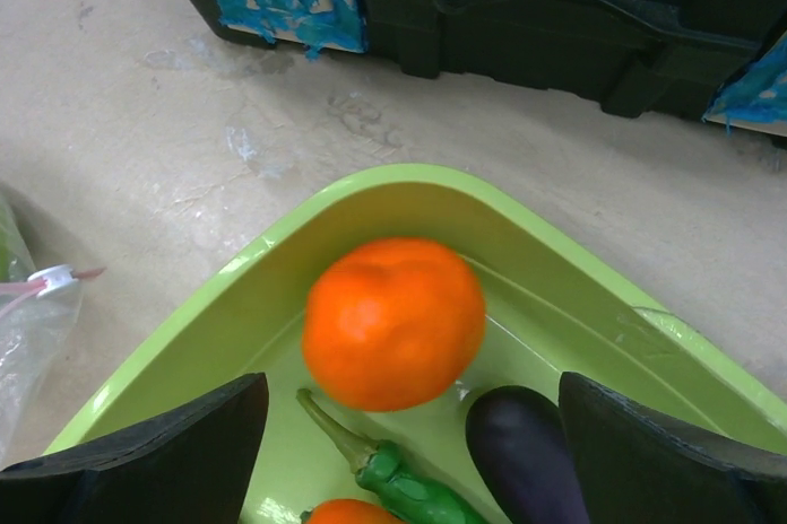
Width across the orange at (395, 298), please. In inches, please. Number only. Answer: 2.9
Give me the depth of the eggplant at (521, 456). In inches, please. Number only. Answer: 8.2
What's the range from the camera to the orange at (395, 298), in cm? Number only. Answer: 18.5
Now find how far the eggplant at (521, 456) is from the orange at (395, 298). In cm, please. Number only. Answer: 9.1
